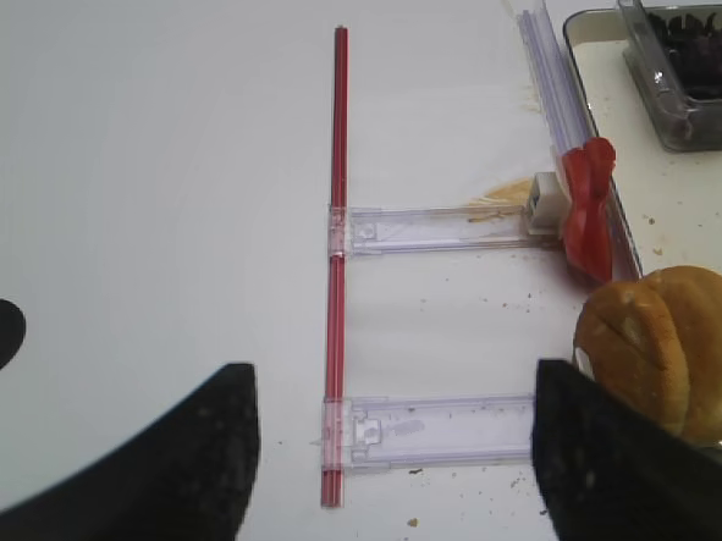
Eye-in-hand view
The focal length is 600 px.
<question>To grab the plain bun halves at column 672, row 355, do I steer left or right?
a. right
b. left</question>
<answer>a. right</answer>
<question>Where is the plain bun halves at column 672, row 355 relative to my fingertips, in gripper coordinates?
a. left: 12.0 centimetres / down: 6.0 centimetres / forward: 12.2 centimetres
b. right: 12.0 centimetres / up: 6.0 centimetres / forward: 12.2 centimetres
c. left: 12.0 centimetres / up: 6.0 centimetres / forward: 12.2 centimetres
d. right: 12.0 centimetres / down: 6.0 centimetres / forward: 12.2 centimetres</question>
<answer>d. right: 12.0 centimetres / down: 6.0 centimetres / forward: 12.2 centimetres</answer>
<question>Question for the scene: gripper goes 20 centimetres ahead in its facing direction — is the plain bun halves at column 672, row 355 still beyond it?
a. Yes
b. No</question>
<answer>b. No</answer>
